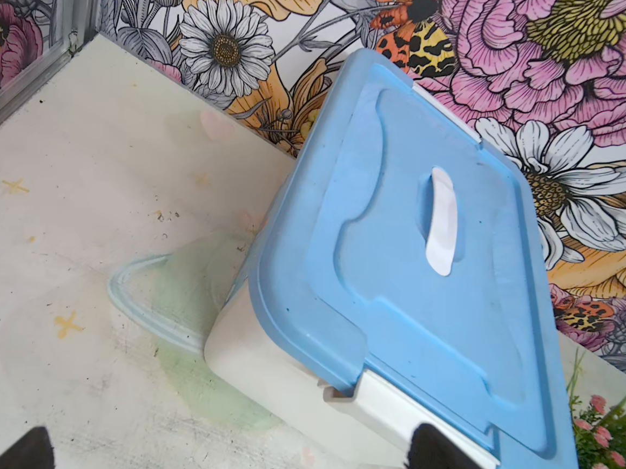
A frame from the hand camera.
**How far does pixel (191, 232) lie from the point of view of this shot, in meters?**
0.377 meters, roughly.

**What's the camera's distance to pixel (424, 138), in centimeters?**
Roughly 37.3 centimeters from the viewpoint.

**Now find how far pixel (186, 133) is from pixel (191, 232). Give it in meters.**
I'd say 0.135 meters.

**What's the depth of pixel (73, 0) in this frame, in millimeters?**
The depth is 408 millimeters.

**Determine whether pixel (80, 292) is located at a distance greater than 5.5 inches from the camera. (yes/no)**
yes

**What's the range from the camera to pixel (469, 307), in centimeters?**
Roughly 28.3 centimeters.

